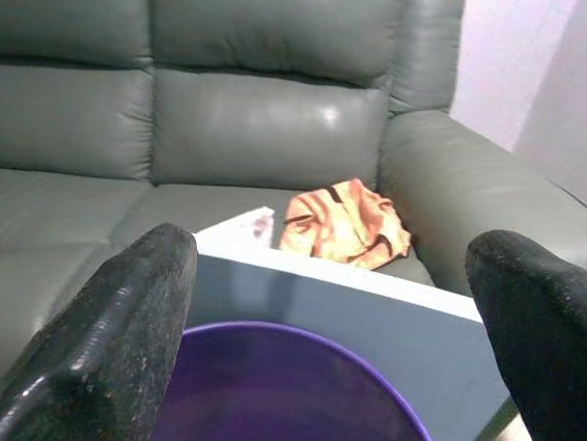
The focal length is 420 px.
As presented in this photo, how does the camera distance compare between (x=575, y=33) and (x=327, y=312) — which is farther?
(x=575, y=33)

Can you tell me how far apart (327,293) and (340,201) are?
488 millimetres

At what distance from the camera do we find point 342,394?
1.205ft

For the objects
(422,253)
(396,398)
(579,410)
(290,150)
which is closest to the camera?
(579,410)

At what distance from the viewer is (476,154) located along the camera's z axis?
805 mm

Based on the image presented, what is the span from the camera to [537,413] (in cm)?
7.4

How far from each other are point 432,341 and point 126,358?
33.6 cm

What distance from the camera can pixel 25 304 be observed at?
0.58 meters

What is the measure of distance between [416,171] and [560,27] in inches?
27.85

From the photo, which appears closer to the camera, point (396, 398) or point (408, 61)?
point (396, 398)

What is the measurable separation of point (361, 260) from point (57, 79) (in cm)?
75.2

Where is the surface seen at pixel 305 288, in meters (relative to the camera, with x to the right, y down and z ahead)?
(0.010, 0.060, 0.366)

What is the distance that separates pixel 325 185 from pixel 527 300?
86.3cm

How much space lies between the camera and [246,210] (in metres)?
0.84

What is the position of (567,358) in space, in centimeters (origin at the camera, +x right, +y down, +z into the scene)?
(4.3, 2.2, 6.5)

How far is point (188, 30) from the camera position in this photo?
87.7cm

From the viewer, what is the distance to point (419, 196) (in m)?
0.79

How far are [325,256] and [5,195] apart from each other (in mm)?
633

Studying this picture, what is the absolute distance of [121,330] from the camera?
2.41 inches

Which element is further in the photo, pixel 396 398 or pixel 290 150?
pixel 290 150

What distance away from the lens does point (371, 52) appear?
2.944ft

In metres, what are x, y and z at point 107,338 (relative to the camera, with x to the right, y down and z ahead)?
(-0.026, 0.017, 0.059)

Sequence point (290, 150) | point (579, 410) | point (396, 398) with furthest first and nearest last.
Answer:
point (290, 150) → point (396, 398) → point (579, 410)
